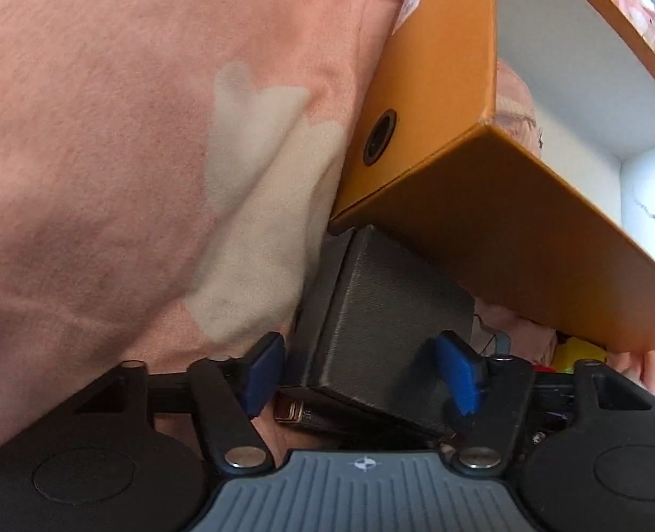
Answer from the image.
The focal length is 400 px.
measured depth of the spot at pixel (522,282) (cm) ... 18
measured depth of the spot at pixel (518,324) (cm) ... 24
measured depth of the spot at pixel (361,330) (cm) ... 13
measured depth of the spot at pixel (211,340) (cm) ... 13
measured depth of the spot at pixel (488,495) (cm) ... 5
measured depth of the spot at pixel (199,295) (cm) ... 12
